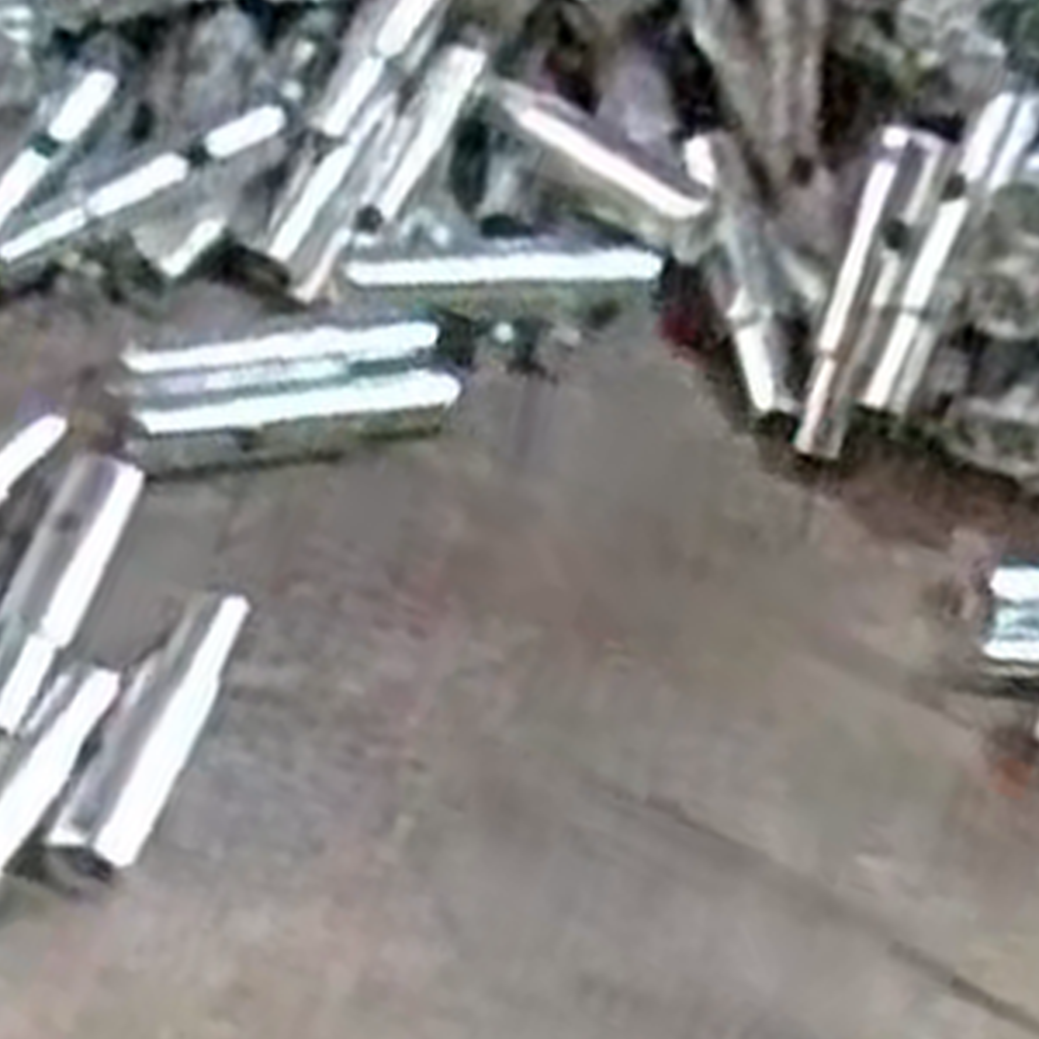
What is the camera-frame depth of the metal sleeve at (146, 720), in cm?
36.2
